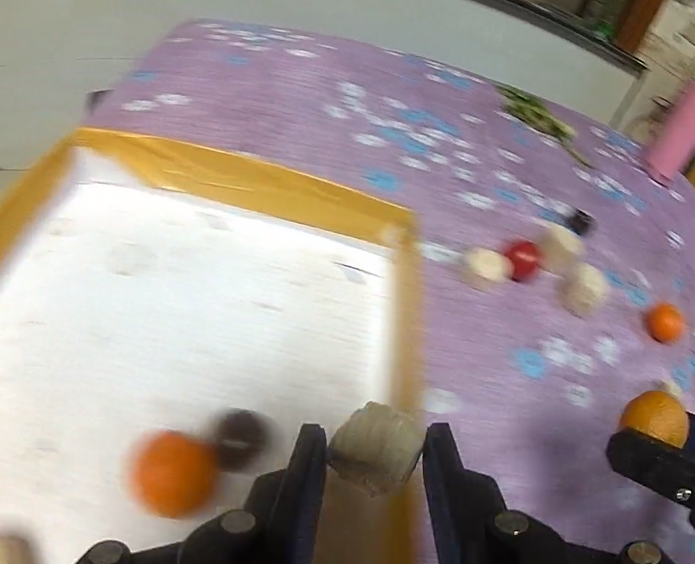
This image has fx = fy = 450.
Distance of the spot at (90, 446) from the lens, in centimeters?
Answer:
16.1 centimeters
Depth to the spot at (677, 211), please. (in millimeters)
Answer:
538 millimeters
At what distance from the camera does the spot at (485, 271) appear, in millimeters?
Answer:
290 millimeters
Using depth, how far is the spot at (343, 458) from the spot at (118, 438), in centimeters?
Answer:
11.8 centimeters
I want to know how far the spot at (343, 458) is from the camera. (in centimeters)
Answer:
10.7 centimeters
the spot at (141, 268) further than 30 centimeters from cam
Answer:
No
